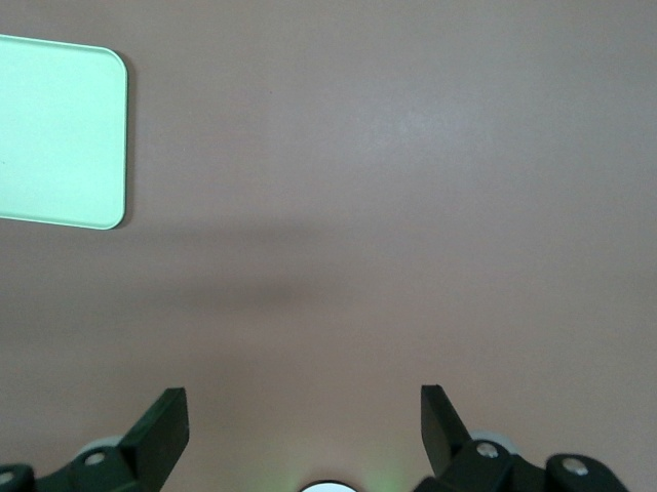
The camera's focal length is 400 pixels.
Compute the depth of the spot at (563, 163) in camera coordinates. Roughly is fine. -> 58 cm or so.
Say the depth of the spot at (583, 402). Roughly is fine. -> Depth: 65 cm.
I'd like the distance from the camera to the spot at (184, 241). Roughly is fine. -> It's about 62 cm away.
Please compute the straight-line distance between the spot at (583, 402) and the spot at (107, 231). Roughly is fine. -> Just about 82 cm.
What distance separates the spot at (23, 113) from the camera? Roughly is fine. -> Around 59 cm.
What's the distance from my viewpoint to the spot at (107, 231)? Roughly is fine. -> Looks like 62 cm.
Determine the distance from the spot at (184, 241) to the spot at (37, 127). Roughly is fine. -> Around 28 cm.
